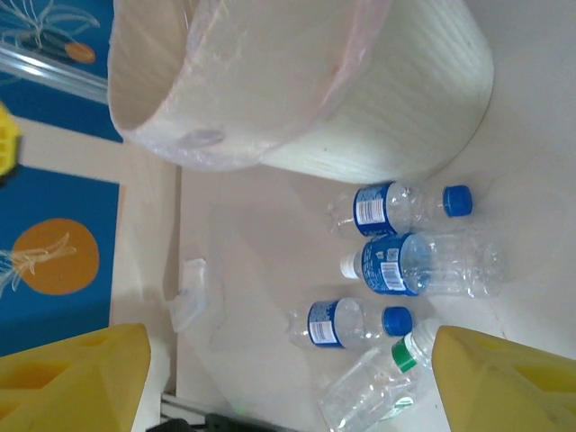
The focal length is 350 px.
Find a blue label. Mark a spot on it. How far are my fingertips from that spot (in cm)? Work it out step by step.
Where the fingertips would meet: pixel (291, 342), depth ≈ 9.4 cm
Blue label: pixel (320, 315), depth ≈ 40.6 cm
Ahead = object depth − fingertip depth = 40.6 − 9.4 = 31.2 cm
Right of the fingertips ≈ 3.8 cm
Down from the fingertips ≈ 8.1 cm
Total distance = √(ahead² + right² + down²) = √(31.2² + 3.8² + 8.1²) = 32.5 cm
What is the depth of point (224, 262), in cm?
68.7
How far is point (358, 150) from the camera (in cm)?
30.0
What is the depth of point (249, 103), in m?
0.20
